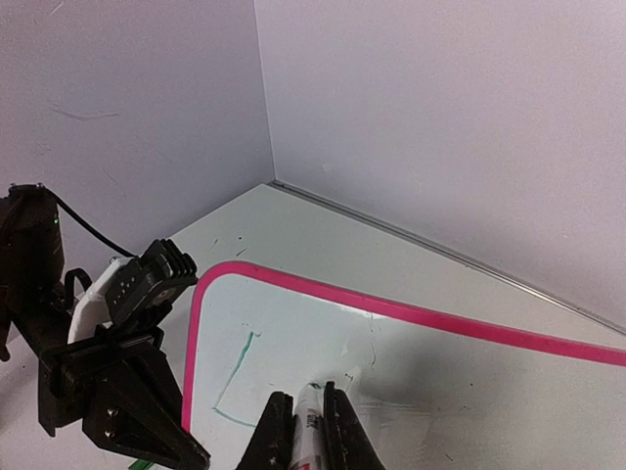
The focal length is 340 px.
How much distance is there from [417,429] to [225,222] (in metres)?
0.57

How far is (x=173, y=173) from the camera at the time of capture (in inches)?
23.45

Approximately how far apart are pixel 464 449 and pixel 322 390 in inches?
2.61

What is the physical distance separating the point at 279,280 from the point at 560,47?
0.42m

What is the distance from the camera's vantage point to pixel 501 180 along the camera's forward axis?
427 mm

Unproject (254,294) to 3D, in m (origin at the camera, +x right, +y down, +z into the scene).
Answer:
(-0.023, 0.026, 0.147)

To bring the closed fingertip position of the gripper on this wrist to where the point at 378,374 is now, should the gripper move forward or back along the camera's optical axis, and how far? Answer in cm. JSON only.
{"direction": "forward", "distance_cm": 3.1}

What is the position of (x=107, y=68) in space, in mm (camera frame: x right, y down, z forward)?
(-315, -265, 424)

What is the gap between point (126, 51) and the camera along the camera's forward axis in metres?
0.44

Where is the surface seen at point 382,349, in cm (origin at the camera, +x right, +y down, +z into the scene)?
(3.0, 4.4, 12.4)

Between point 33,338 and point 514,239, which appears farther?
point 514,239

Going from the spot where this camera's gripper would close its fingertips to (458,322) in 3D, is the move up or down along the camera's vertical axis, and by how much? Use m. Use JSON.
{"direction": "up", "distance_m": 0.019}

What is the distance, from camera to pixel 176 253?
0.557ft

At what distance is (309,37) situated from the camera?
20.86 inches

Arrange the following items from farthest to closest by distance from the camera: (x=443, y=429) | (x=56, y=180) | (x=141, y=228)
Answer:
(x=141, y=228), (x=56, y=180), (x=443, y=429)

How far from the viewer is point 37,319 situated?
7.04 inches

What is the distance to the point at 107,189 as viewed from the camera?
50.4 cm

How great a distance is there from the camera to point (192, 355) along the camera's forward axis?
161 mm

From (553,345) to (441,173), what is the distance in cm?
43.8

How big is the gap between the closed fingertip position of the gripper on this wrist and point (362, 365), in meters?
0.04

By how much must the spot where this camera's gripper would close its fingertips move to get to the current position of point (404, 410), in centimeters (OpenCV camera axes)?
(3.7, 1.9, 2.6)

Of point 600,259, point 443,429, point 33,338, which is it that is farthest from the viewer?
point 600,259

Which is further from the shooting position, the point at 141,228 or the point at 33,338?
the point at 141,228

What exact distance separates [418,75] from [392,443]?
1.541 feet

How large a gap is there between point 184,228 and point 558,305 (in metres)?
0.69

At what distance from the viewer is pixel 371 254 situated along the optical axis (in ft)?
1.75

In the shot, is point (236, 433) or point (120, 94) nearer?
point (236, 433)
